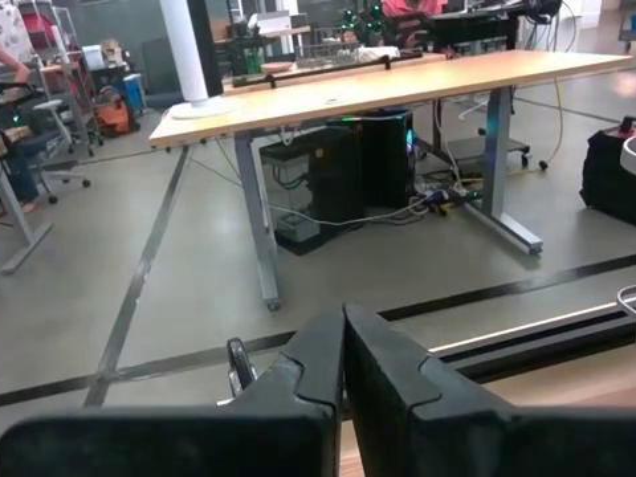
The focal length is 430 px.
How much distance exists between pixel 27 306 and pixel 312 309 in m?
1.369

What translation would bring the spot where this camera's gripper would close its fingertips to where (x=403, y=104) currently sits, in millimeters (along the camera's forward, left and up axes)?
(1438, -297, 500)

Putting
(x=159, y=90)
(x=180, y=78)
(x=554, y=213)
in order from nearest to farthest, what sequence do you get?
1. (x=180, y=78)
2. (x=554, y=213)
3. (x=159, y=90)

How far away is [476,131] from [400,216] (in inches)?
46.56

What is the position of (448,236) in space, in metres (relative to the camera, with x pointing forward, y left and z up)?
(2.150, -0.643, 0.009)

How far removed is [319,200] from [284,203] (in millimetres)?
181

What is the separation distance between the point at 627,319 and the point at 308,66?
228.2 centimetres

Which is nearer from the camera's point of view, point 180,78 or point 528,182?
point 180,78

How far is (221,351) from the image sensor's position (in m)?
1.543

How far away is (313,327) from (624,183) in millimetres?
2488

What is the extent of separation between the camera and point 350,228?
2.323 m

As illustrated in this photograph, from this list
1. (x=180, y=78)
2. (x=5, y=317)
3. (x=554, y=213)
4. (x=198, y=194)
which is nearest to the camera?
(x=180, y=78)

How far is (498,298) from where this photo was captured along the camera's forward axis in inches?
65.99

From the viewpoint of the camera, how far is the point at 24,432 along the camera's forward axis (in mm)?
33

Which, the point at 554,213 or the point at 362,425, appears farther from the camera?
the point at 554,213

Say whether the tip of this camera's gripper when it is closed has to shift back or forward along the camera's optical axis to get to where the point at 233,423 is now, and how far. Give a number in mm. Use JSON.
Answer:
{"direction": "back", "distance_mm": 75}

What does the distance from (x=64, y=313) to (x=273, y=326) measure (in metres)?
0.989

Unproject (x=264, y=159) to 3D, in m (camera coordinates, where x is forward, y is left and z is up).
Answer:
(2.046, 0.259, 0.375)

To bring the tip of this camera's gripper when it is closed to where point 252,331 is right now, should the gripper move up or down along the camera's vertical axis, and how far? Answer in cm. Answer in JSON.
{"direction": "down", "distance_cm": 33.7}

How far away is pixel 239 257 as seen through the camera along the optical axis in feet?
7.066

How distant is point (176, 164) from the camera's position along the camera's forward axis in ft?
12.302

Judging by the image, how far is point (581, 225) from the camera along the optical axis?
209.7 centimetres

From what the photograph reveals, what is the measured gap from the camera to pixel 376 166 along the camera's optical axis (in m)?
2.387

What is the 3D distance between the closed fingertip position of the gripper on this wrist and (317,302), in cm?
167.3

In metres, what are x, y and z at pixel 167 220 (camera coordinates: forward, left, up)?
(2.681, 0.953, 0.113)

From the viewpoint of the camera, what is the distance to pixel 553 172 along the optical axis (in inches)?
105.94

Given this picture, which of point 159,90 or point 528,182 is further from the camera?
point 159,90
